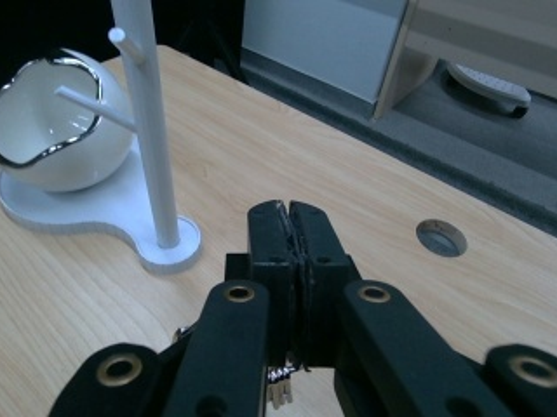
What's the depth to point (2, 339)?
Around 10.6 inches.
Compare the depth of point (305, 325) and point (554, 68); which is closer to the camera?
Pretty sure it's point (305, 325).
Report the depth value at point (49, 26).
Maybe 53.6 inches.
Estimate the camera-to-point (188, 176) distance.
It's 16.4 inches away.
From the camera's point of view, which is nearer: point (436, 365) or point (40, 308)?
Point (436, 365), it seems.
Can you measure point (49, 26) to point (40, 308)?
Roughly 58.4 inches in a straight line.
